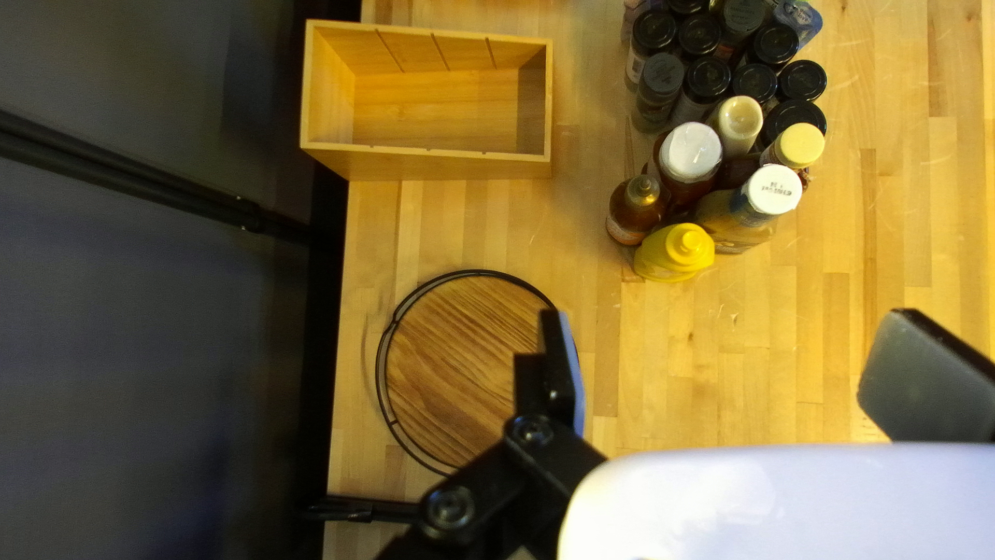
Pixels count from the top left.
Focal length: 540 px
The white cap at (x=689, y=156) has a width of 53 mm.
The yellow bottle at (x=675, y=251) lies at a distance from the white cap at (x=689, y=156) of about 90 mm.
In this photo, of the wooden box and the white cap at (x=689, y=156), the more distant one is the wooden box.
Between the yellow bottle at (x=675, y=251) and the round wooden tray, the one lying at greater depth is the round wooden tray.
